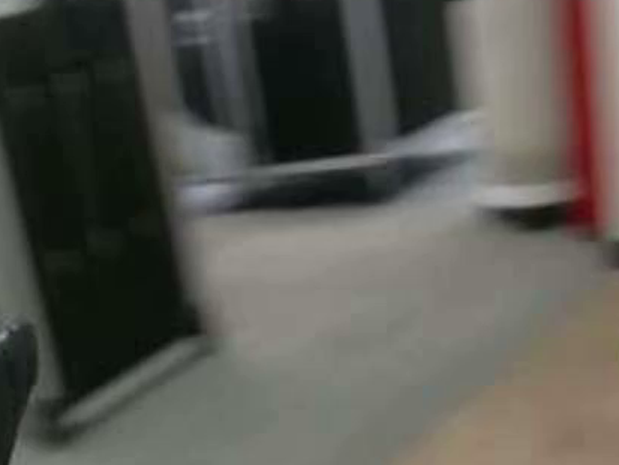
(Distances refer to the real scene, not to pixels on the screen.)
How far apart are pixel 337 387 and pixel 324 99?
125.4 centimetres

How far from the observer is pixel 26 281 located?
4.965 feet

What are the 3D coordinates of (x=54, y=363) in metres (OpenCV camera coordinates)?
(-0.568, 0.220, 1.560)

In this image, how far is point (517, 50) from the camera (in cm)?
165.3

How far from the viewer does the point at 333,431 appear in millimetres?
1222

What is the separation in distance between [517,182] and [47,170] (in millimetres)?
1066

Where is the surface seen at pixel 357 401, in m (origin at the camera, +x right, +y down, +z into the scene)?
(0.085, 0.231, 1.291)

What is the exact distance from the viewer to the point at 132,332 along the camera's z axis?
1714mm

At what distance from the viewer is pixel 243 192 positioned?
284.6 centimetres

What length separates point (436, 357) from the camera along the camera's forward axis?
53.41 inches

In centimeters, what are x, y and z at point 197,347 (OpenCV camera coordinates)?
(-28.0, 21.6, 175.9)

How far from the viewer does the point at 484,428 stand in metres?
1.10

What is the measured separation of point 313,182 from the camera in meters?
2.60

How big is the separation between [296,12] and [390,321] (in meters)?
1.19

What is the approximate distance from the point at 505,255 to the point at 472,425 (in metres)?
0.65

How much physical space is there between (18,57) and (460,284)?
102.0 centimetres

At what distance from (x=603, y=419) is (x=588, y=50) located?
0.63 m

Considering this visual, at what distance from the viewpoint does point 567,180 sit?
158.6 centimetres
